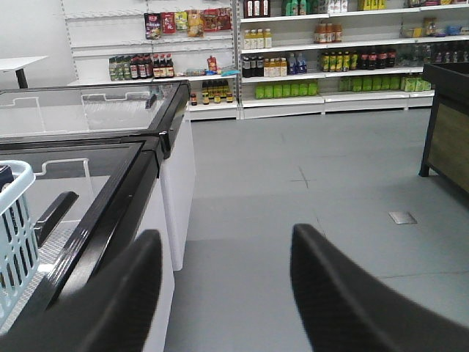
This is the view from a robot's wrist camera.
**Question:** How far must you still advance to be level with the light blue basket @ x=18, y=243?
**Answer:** 27.5 cm

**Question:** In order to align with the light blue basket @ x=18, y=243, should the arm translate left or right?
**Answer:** left

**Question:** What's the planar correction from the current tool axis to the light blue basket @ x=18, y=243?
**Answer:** left by 24.6 cm; down by 18.4 cm

